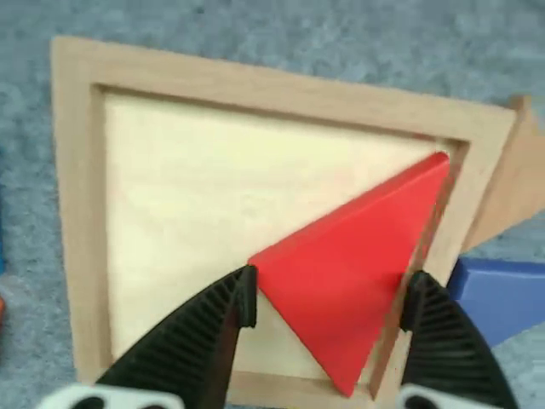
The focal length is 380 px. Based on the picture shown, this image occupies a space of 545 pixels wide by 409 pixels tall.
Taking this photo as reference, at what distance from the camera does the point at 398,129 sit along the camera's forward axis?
10.2 centimetres

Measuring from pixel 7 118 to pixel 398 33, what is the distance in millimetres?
112

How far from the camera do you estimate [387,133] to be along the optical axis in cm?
10.8

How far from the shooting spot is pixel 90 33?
0.334 feet

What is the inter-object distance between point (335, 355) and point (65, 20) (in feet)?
0.431

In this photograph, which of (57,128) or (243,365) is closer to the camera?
(57,128)

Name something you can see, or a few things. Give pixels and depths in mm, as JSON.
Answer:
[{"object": "tray", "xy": [256, 81], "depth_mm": 96}, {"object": "red triangle", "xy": [349, 273], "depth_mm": 121}]

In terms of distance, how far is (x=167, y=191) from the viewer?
0.384 feet

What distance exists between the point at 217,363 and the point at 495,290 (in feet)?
0.294

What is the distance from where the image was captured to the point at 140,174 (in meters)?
0.115

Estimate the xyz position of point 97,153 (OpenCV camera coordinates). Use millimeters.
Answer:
(-53, -15, 110)

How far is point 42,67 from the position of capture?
0.345ft

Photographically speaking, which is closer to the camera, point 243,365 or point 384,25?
point 384,25

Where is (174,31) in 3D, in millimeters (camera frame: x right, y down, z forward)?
(-29, -46, 101)

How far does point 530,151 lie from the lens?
10.4 cm

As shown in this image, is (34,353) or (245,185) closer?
(245,185)

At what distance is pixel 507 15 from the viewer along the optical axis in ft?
0.324

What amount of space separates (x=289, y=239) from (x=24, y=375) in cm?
12.6
